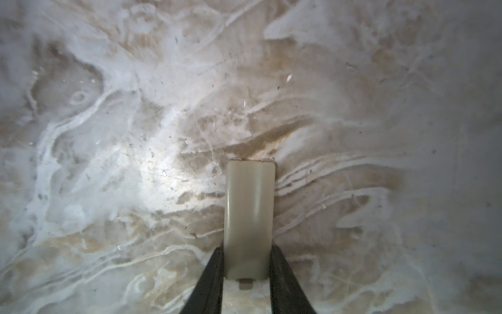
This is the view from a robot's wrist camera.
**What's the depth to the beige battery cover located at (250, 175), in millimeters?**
84 millimeters.

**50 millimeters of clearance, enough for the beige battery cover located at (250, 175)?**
Yes.

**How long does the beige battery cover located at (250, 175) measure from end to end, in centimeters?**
5.5 centimeters.

